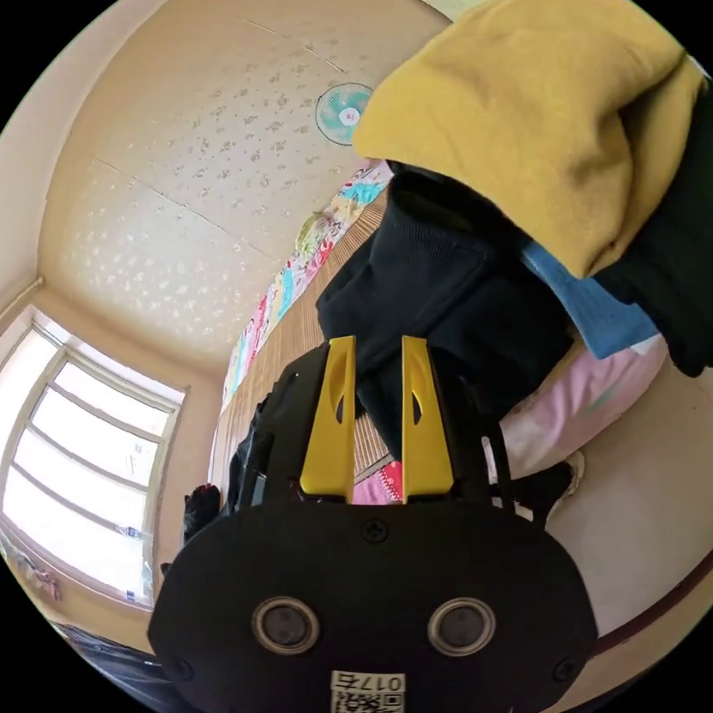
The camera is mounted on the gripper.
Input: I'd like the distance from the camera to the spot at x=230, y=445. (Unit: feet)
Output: 3.5 feet
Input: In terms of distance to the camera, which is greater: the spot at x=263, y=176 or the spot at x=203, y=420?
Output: The spot at x=203, y=420
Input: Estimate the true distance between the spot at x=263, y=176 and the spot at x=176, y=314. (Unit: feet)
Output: 4.0 feet
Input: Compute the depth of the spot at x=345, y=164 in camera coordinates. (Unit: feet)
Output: 4.0 feet
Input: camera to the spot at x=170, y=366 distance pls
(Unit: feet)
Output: 5.9 feet
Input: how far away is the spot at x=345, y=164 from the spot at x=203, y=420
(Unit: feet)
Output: 7.1 feet
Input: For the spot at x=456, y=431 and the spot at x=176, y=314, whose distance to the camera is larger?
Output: The spot at x=176, y=314
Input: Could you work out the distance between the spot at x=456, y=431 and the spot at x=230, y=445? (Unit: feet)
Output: 4.2 feet
